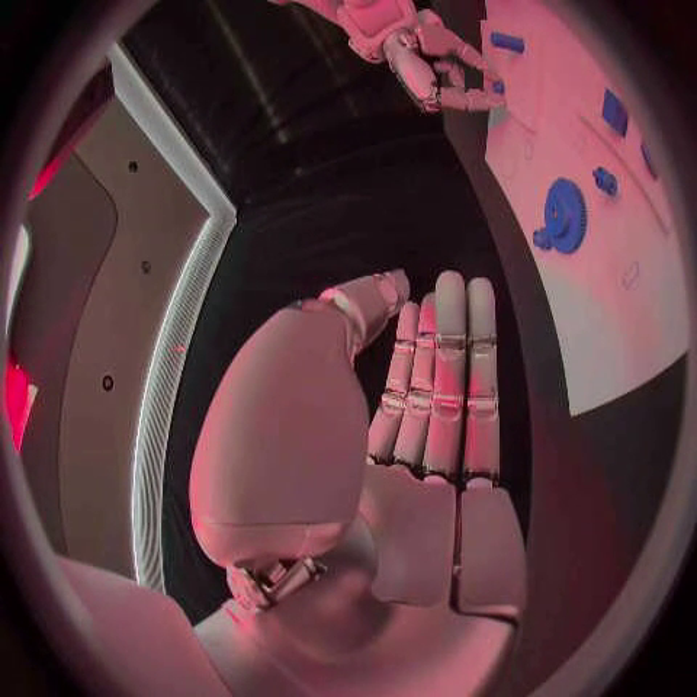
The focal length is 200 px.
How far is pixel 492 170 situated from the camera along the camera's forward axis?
11.32 inches

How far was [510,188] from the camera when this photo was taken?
23.4cm
